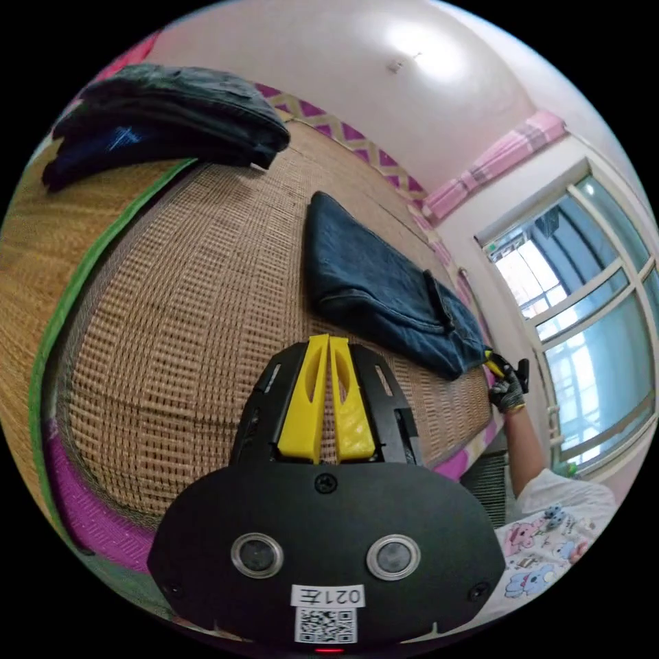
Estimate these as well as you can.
Q: What's the range from the camera to the point at (435, 433) (inches)? A rough figure will do.
A: Its depth is about 11 in.
Q: Which of the two, the point at (196, 371) or the point at (260, 255), is further from the camera?
A: the point at (260, 255)
Q: How far does the point at (464, 346) sit from the point at (196, 371) (inches)? A rough figure will do.
A: About 21 in, straight-line.
Q: Give the depth of the point at (464, 346) relative to the camera. I need it in inches. A rough figure will do.
A: I'd estimate 17 in.
Q: Say whether the point at (242, 387) is located less than 10 in from the camera that shot this.
A: yes
Q: Determine whether the point at (280, 217) is positioned farther from the camera than the point at (305, 486).
A: yes
